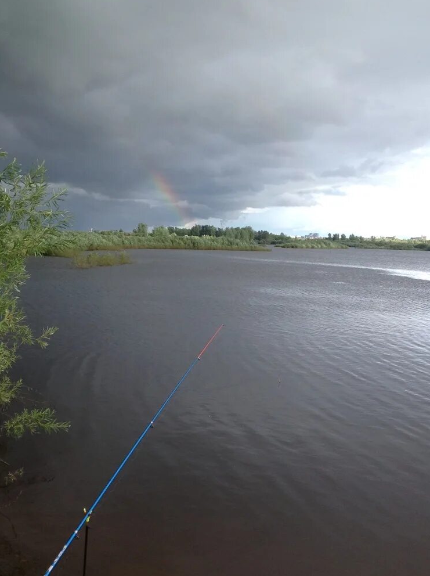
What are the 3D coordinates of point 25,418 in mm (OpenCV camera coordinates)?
(-3404, 2345, 7743)

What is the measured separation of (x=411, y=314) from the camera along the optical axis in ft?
77.7

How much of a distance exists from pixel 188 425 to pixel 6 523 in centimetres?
431

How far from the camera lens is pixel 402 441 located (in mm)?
8995

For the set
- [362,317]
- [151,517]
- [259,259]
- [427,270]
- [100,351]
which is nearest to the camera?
[151,517]

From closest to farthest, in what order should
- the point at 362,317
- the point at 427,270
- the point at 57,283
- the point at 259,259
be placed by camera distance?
1. the point at 362,317
2. the point at 57,283
3. the point at 427,270
4. the point at 259,259

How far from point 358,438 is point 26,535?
637 cm

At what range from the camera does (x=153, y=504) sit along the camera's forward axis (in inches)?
258

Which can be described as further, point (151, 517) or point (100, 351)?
point (100, 351)

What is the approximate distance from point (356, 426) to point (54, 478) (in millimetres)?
6178

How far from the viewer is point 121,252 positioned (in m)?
54.2

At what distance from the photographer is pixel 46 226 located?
649 centimetres

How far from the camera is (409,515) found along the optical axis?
669 cm

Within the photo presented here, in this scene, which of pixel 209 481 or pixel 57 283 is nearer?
pixel 209 481

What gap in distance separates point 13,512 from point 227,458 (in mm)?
3663

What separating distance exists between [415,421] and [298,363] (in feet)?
14.7

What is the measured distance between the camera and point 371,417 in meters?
10.1

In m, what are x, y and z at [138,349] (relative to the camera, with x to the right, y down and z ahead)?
(-2.59, 2.10, 14.83)

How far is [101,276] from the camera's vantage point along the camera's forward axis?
1403 inches

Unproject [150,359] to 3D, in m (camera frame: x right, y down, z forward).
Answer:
(-2.07, 2.28, 13.87)

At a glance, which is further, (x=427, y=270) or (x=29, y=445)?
(x=427, y=270)

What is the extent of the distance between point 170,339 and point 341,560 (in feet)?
37.4

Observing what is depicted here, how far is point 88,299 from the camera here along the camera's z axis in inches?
931
